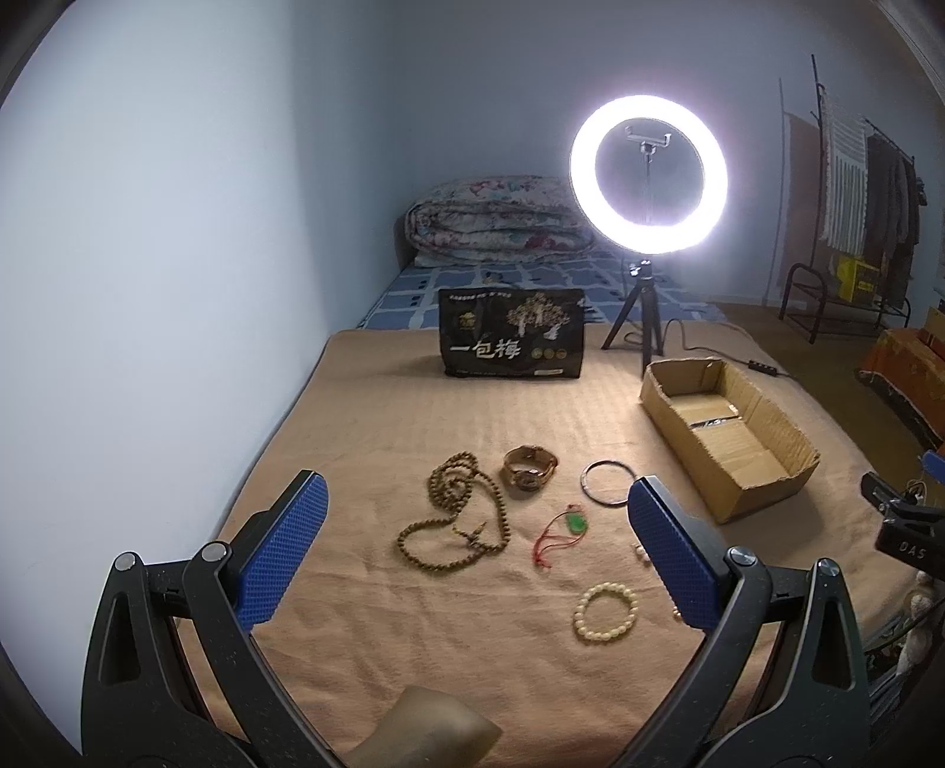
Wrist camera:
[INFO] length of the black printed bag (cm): 23.6
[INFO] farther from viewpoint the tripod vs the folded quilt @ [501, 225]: folded quilt
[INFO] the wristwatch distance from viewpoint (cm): 42.9
